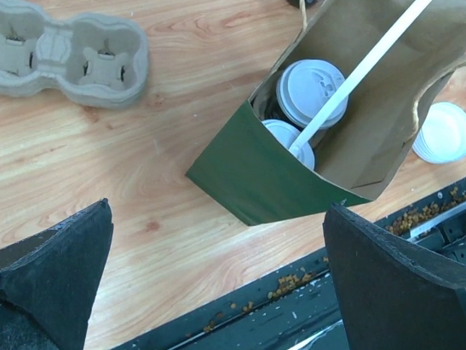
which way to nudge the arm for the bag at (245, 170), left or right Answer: Right for the bag.
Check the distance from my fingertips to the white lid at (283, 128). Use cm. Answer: About 27 cm.
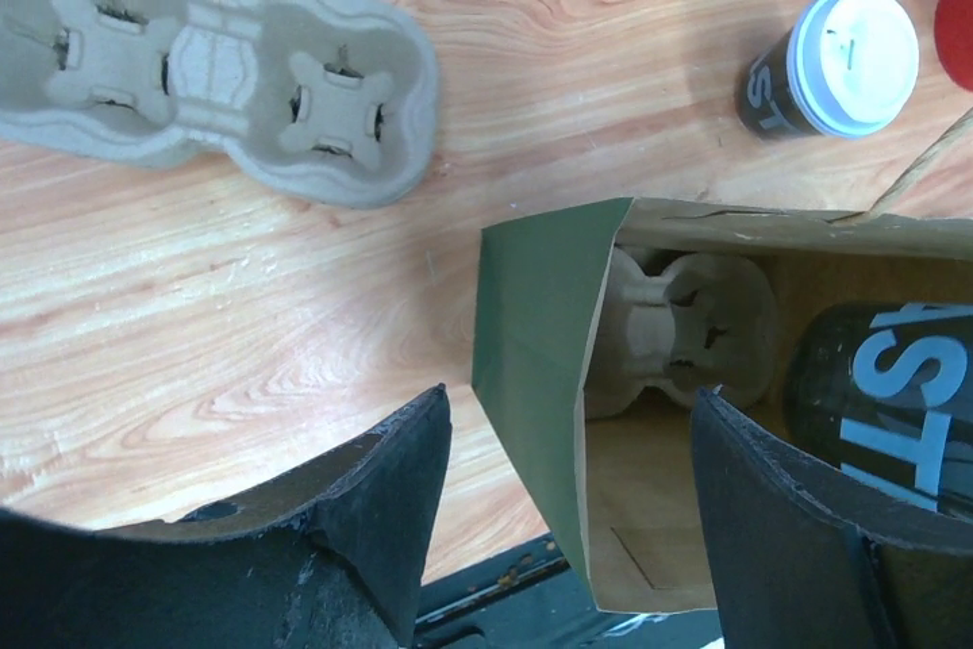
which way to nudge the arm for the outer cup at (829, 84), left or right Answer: Right for the outer cup at (829, 84).
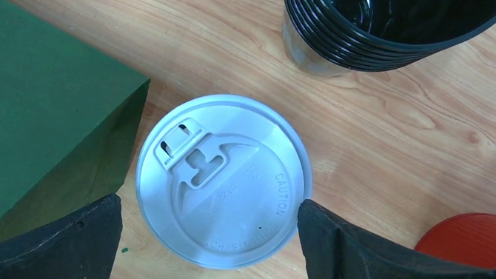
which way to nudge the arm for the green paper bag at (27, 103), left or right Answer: Left for the green paper bag.
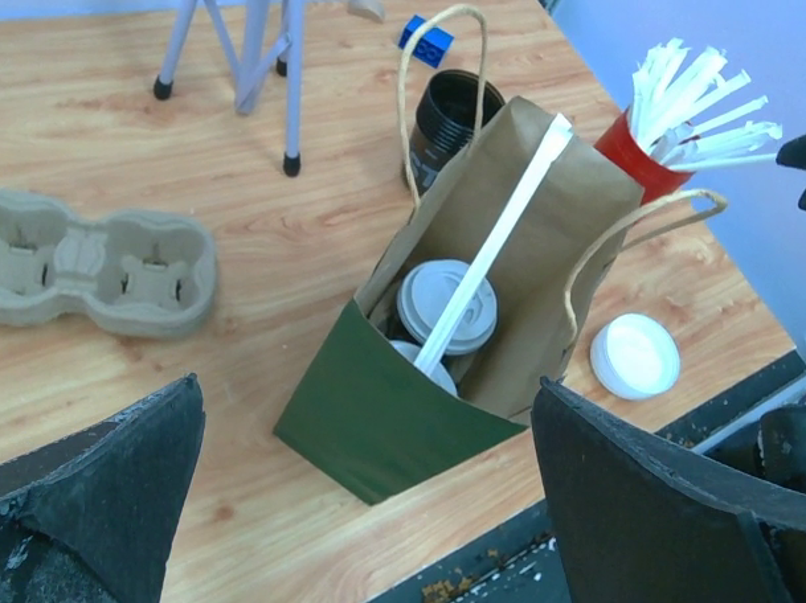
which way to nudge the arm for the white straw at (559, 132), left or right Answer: Right for the white straw at (559, 132).
